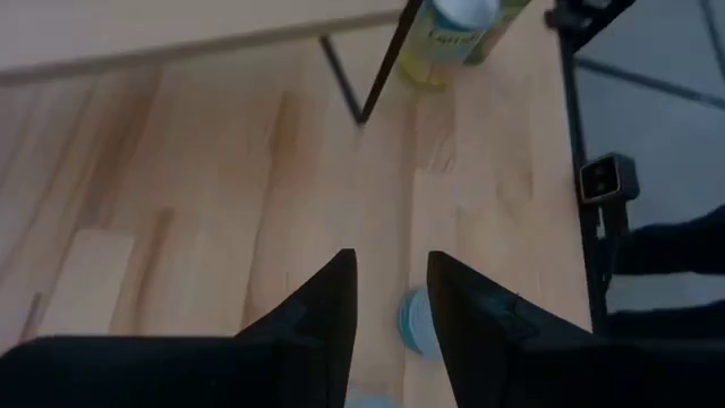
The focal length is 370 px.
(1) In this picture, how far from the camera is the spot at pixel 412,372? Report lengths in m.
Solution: Roughly 0.311 meters from the viewpoint.
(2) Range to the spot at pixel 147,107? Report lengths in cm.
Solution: 32.6 centimeters, roughly.
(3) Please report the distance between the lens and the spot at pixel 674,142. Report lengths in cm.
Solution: It's 171.6 centimeters away.
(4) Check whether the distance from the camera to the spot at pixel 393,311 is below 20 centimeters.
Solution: no
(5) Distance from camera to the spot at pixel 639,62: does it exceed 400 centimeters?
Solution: no
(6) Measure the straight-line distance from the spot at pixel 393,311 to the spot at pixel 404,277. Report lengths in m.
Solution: Just about 0.032 meters.
